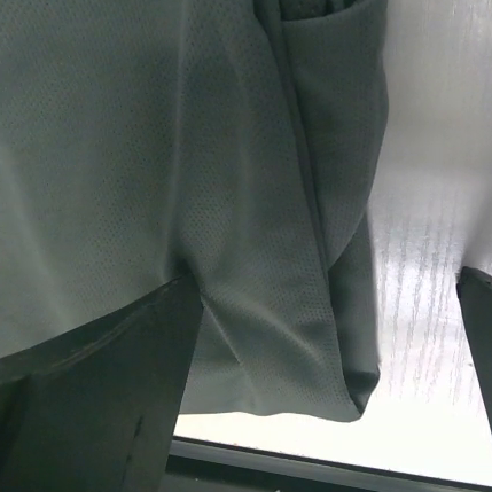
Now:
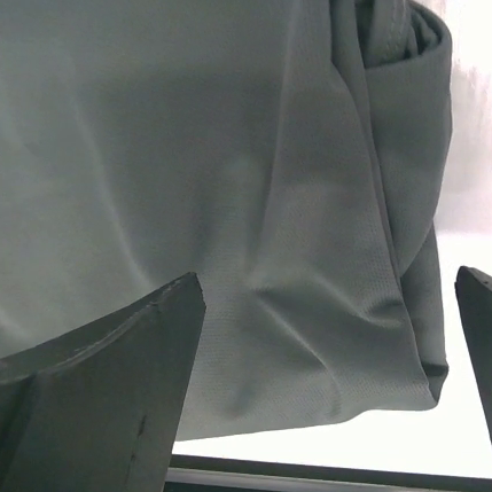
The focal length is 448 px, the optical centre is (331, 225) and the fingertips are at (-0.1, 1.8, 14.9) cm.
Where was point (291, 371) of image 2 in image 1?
[210, 365]
